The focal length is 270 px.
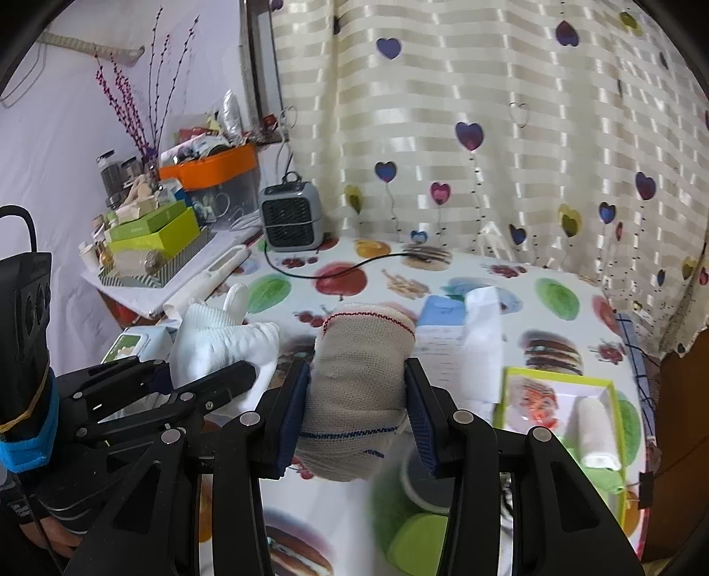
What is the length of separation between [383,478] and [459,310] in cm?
17.7

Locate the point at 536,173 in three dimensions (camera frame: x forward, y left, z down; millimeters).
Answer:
(417, -372, -251)

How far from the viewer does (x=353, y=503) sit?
18.6 centimetres

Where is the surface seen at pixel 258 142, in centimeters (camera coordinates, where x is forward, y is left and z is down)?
(63.7, 26.1, -42.9)

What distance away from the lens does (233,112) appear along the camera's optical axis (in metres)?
0.584

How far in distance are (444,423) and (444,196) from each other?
545 mm

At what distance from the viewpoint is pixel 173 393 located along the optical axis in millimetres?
105

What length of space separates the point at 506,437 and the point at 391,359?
0.055m

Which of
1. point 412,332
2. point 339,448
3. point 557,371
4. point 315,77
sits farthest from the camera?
point 315,77

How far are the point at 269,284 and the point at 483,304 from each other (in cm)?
33.8

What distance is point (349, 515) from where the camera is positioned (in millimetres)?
177

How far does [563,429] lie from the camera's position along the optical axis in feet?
0.649

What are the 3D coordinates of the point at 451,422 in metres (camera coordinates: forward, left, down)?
(0.073, -0.030, 0.038)

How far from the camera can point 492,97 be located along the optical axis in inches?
14.22

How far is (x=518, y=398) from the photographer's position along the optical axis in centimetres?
21.8

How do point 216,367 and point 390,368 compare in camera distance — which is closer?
point 390,368

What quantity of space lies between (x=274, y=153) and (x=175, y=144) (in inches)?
11.91

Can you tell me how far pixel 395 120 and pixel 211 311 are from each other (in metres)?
0.507

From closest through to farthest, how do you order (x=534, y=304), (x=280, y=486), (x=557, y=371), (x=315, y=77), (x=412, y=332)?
1. (x=412, y=332)
2. (x=280, y=486)
3. (x=557, y=371)
4. (x=534, y=304)
5. (x=315, y=77)

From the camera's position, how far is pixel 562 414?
0.212m

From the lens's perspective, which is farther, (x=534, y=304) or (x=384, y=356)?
(x=534, y=304)

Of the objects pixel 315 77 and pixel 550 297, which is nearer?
pixel 550 297

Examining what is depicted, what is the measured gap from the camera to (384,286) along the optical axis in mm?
418
